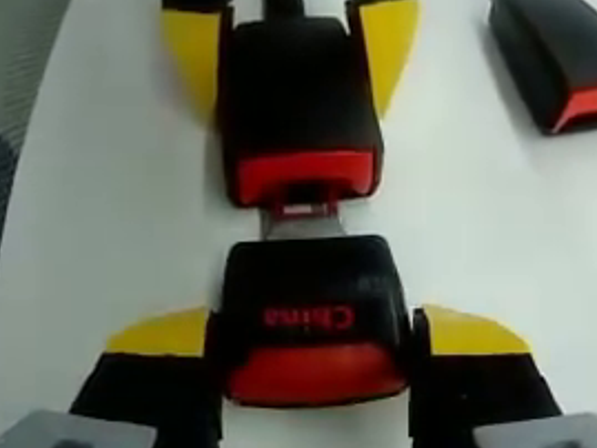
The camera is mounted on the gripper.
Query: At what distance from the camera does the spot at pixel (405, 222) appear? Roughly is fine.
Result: That's 16 cm.
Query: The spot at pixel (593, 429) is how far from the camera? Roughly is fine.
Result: 6 cm from the camera.
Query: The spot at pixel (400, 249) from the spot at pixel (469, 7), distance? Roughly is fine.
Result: Best guess: 14 cm.
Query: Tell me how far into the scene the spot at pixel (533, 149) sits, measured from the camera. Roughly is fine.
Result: 17 cm from the camera.
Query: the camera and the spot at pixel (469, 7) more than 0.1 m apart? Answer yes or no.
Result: yes
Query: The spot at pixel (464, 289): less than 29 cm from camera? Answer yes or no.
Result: yes
